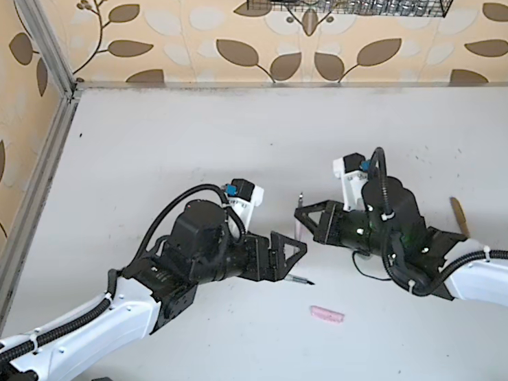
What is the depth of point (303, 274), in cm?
91.6
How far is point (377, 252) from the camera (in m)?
0.711
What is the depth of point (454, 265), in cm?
60.1
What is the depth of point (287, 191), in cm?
84.9
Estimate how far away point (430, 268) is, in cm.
63.4
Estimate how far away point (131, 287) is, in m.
0.600
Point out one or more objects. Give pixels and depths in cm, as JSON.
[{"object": "pink pen cap", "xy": [321, 312], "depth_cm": 87.6}]
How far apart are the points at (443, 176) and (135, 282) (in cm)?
69.6
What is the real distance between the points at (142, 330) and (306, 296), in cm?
39.2
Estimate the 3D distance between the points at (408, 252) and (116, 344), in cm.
38.1
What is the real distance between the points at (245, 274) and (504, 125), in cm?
72.2
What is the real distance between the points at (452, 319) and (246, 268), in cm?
38.8
